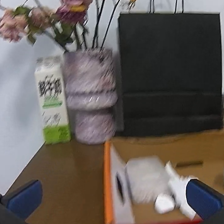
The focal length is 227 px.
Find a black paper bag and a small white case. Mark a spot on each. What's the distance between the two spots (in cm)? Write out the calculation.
Black paper bag: at (169, 71), depth ~ 52.8 cm
Small white case: at (163, 202), depth ~ 32.0 cm
Difference in the image plane ~ 25.4 cm
Depth difference = 52.8 - 32.0 = 20.8 cm
Total distance = sqrt(difference in the image plane**2 + depth difference**2) = sqrt(25.4**2 + 20.8**2) = 32.8 cm
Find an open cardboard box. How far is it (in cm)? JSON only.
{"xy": [113, 222], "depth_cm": 21.8}
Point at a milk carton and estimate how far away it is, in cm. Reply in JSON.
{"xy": [53, 101], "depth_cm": 58.3}
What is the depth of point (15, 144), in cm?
74.5
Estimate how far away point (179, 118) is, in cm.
55.9
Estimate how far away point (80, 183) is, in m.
0.421
